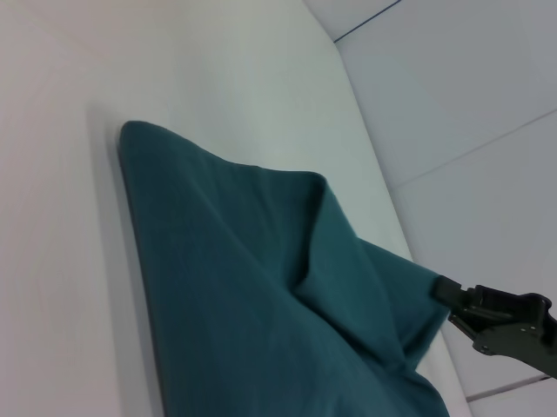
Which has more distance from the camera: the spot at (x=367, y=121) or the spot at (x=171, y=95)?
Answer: spot at (x=367, y=121)
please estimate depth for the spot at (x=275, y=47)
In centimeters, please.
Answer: 72.9
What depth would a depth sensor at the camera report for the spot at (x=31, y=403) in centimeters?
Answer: 20.4
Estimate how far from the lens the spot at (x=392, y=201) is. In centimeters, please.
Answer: 96.2
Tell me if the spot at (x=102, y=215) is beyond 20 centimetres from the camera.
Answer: yep
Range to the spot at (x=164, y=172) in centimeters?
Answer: 31.0
